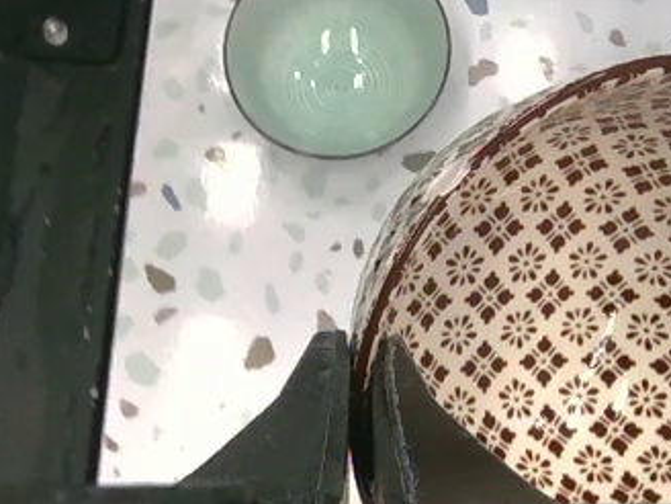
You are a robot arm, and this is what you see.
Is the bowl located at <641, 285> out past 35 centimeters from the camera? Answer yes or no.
No
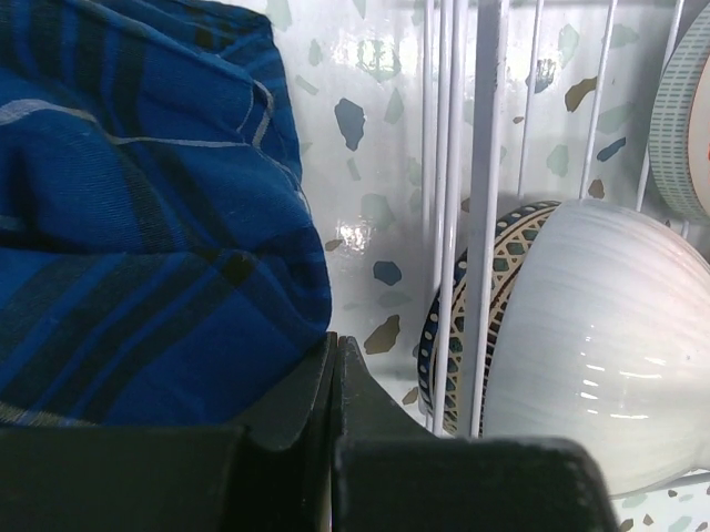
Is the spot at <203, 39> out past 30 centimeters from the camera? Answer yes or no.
No
